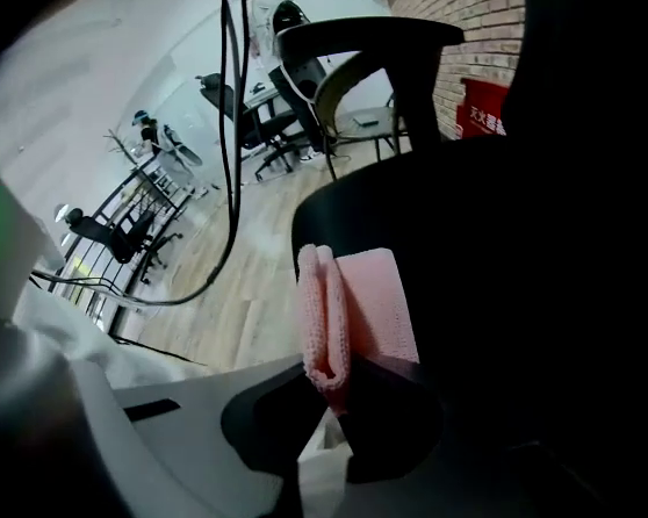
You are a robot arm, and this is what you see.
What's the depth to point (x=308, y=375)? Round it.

8 cm from the camera.

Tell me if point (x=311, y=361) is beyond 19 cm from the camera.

No

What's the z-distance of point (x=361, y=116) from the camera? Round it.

66 cm, roughly.

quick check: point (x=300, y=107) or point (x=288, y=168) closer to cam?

The closer one is point (x=300, y=107).

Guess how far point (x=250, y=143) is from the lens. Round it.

137 cm.

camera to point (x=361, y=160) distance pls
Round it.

Somewhere near 123 cm.

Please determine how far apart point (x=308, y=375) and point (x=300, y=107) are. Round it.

approx 171 cm

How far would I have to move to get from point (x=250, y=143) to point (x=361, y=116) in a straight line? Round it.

Straight line: 117 cm.

